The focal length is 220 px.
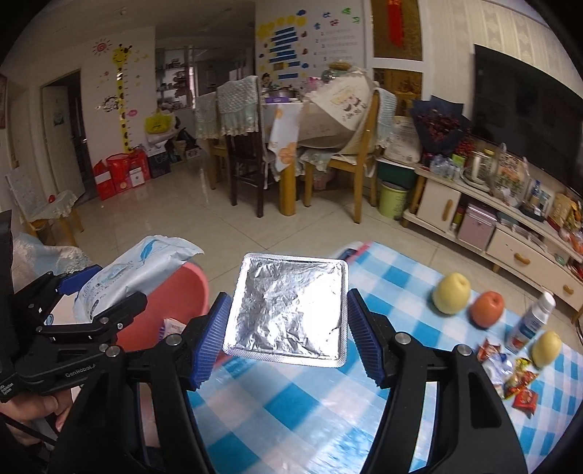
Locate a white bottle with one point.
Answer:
[530,323]

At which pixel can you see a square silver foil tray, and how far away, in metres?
(292, 306), 0.110 metres

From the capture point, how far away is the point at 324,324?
102 mm

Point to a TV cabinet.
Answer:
[492, 226]

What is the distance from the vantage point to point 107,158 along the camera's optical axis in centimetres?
211.2

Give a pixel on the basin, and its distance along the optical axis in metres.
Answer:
(171,303), 0.447 metres

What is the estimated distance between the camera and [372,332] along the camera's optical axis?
0.074m

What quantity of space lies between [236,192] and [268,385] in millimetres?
1598

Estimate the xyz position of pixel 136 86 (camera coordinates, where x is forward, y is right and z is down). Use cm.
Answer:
(199.5, -208.8, -207.6)

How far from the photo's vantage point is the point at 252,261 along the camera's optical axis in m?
0.130

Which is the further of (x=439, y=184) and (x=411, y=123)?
(x=411, y=123)

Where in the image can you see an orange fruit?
[486,308]

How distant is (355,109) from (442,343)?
1.205 metres

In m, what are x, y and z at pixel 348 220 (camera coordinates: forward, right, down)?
(1.540, 0.425, -0.125)

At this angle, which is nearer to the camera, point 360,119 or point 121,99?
point 360,119

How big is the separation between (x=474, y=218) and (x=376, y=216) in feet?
2.458

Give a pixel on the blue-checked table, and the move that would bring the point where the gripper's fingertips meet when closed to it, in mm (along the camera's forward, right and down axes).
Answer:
[328,412], offset (98, 53, 196)

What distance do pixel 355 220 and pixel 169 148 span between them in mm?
2771

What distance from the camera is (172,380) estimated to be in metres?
0.049

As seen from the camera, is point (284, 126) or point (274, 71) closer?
point (284, 126)

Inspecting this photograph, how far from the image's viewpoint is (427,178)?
1.174m

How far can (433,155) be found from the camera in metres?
1.135

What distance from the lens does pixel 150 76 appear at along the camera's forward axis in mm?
2063
